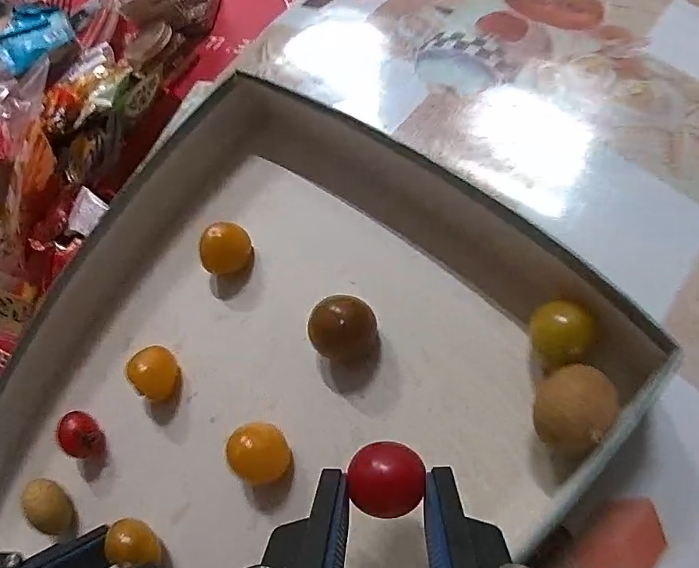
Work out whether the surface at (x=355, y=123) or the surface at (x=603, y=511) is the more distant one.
the surface at (x=355, y=123)
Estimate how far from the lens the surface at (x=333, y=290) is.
18.3 centimeters
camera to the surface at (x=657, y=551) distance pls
11.5 centimeters
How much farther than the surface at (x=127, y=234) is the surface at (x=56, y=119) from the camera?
30.2 centimeters
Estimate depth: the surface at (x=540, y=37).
20.0 centimeters
